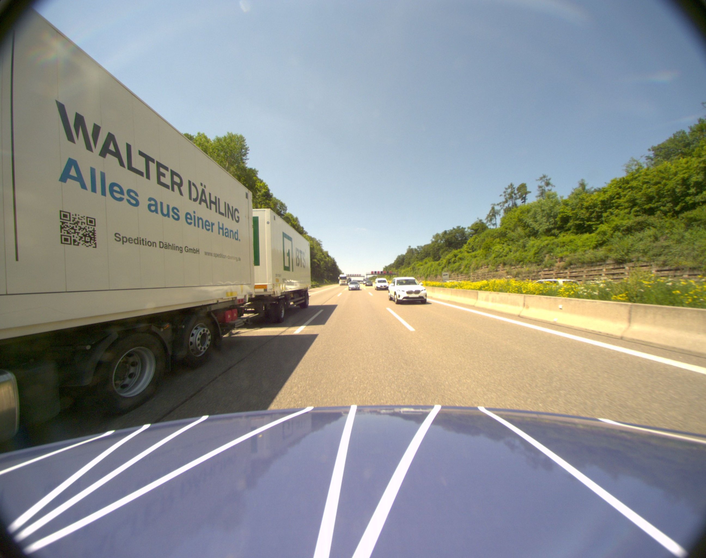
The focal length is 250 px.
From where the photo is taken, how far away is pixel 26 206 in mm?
2118

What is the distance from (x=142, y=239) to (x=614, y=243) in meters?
41.5

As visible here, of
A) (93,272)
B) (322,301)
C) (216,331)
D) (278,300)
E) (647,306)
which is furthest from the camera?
(322,301)

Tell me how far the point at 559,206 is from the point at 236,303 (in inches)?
2145

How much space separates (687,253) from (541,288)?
2614 cm

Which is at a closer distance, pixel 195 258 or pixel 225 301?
pixel 195 258

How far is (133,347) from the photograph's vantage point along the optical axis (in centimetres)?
314

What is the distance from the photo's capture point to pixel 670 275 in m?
23.0

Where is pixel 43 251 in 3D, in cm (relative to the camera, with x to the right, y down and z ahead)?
(-279, -27, 222)

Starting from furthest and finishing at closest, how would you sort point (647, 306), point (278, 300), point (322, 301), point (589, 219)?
point (589, 219), point (322, 301), point (278, 300), point (647, 306)

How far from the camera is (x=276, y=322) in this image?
9.15m

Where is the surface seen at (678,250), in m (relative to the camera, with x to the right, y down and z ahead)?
(29.89, -2.92, 22.90)

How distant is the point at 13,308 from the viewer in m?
2.02

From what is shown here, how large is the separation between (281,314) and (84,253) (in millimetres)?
7255

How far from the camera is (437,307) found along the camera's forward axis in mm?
13766

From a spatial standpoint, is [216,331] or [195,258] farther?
[216,331]

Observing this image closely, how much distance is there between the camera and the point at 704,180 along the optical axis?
24785 millimetres

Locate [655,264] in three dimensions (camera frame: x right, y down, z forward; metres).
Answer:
(29.44, -1.69, 24.24)

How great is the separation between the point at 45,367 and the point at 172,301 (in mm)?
1391

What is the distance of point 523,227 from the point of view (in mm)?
50617

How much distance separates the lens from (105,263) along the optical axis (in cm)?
277

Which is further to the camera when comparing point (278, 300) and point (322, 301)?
point (322, 301)

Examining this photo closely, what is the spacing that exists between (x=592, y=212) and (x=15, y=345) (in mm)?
52799
